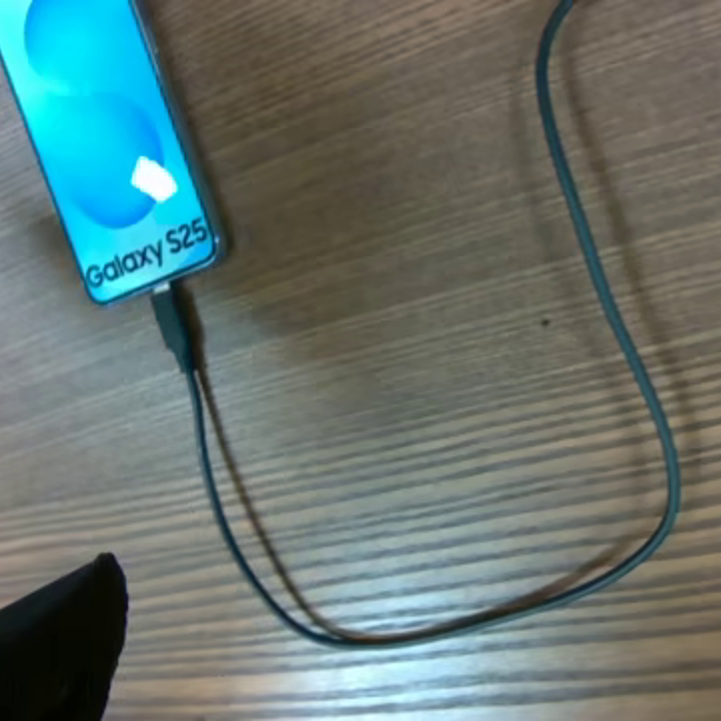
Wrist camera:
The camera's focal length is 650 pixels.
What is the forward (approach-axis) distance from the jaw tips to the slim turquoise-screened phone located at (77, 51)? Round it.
Still 8 inches.
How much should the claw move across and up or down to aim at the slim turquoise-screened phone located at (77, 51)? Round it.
I'd say 6 inches left and 3 inches up.
